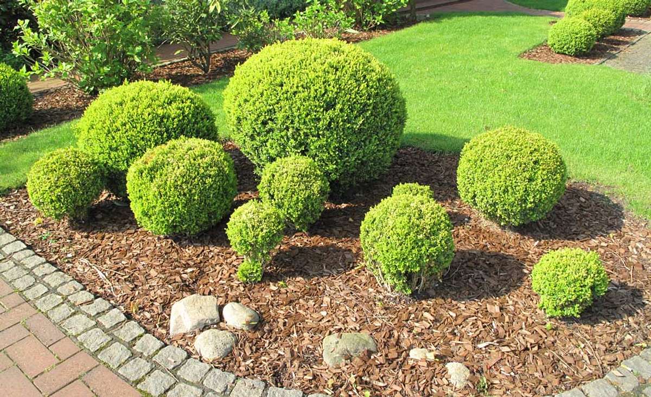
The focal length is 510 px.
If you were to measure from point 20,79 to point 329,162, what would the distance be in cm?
614

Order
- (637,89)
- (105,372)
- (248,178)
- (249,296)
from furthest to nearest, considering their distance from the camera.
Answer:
(637,89), (248,178), (249,296), (105,372)

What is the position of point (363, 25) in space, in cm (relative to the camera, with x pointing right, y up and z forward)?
(107, 484, 1423)

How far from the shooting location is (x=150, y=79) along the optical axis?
33.8 ft

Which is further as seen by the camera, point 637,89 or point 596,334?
point 637,89

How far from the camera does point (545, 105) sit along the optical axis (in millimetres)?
8688

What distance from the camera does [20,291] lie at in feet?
15.7

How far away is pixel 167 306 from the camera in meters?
4.54

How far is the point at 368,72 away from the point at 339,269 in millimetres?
2107

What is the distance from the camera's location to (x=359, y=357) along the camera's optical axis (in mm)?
3941

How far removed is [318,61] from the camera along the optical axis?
536 centimetres

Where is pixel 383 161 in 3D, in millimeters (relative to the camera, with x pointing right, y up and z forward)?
(641, 415, 5625)

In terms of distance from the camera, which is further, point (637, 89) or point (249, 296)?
point (637, 89)

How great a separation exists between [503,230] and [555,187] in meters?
0.75

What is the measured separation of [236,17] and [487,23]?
25.3 ft

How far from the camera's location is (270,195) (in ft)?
16.8

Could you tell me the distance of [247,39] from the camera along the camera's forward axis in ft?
36.9

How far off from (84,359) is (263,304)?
1486mm

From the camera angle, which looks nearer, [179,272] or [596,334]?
[596,334]

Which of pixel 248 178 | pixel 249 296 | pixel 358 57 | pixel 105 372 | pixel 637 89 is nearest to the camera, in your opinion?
pixel 105 372

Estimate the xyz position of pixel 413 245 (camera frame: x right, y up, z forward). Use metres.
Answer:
(0.72, -0.38, 4.14)

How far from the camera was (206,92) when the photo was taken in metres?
9.60

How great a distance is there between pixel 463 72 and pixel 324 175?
6270 millimetres
